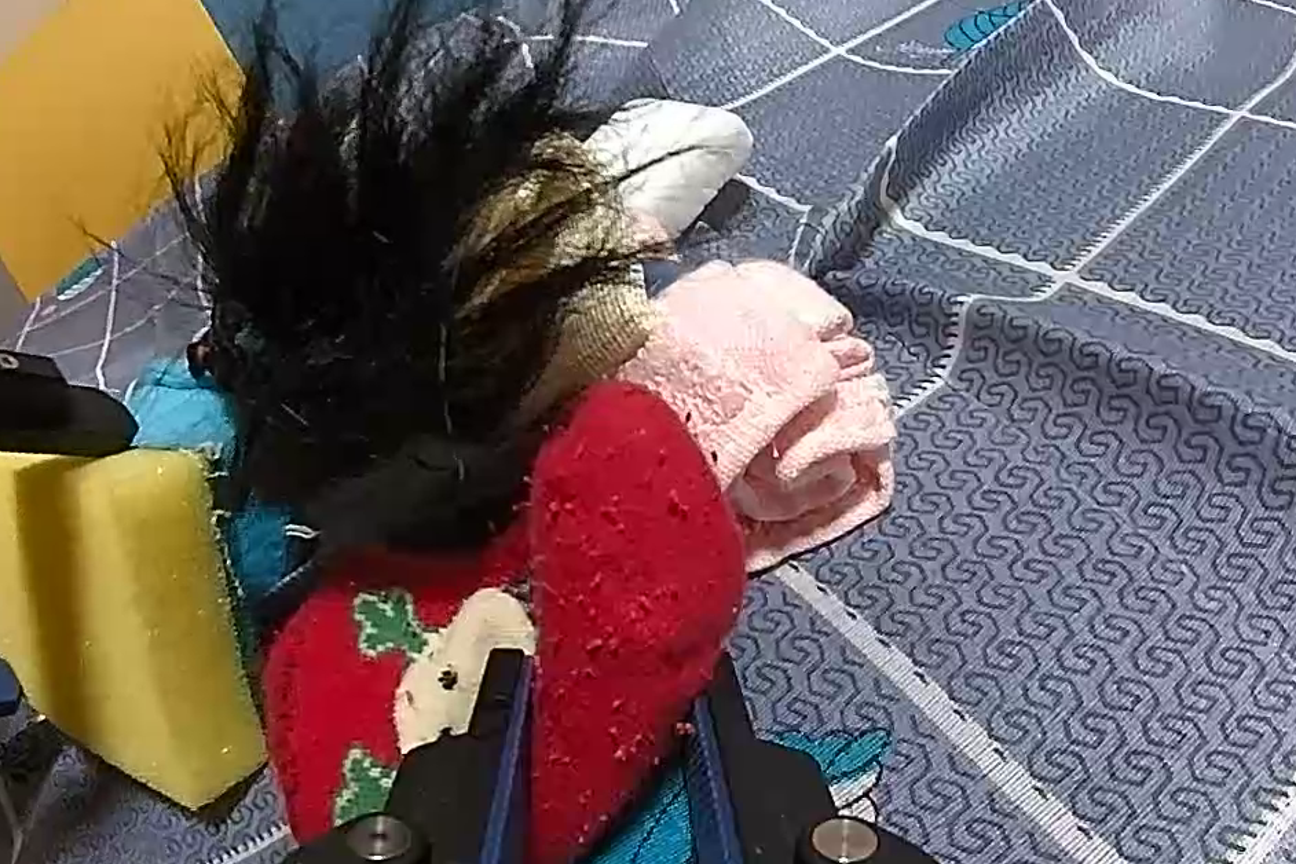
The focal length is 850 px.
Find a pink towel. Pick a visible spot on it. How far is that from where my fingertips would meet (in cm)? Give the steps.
Where the fingertips would meet: at (609, 686), depth: about 12.9 cm
Pink towel: at (767, 369), depth: about 13.3 cm
Ahead = object depth - fingertip depth = 13.3 - 12.9 = 0.4 cm
Right of the fingertips: about 2.5 cm
Down from the fingertips: about -5.0 cm
Straight-line distance = sqrt(ahead^2 + right^2 + down^2) = sqrt(0.4^2 + 2.5^2 + (-5.0)^2) = 5.6 cm
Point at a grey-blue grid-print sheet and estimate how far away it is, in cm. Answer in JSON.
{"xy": [1188, 213], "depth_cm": 16.3}
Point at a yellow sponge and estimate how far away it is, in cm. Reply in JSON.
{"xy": [95, 568], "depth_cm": 14.0}
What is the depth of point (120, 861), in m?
0.155
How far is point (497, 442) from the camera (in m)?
0.129
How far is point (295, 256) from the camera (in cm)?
12.1
